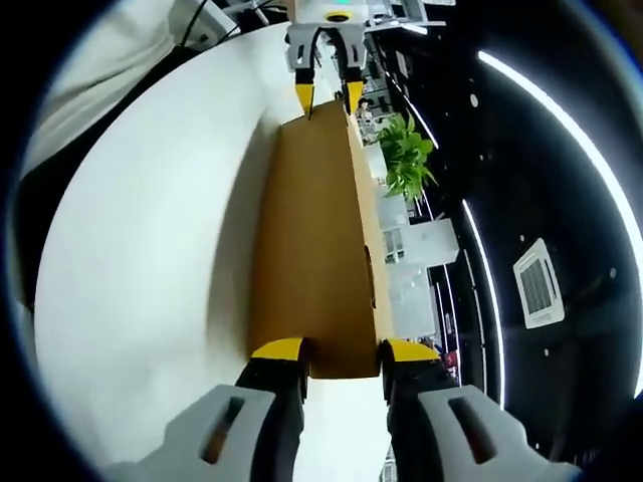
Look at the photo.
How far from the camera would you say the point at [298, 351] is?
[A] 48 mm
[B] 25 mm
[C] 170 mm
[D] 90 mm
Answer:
[D]
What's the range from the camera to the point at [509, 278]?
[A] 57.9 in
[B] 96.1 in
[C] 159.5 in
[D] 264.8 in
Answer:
[B]
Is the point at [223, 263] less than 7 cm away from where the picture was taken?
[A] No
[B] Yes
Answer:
[A]
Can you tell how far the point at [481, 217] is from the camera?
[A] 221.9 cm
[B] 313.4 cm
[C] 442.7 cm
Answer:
[B]
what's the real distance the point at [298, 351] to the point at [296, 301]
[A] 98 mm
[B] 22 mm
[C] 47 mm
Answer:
[C]
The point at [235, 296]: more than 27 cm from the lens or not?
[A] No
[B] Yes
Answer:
[A]
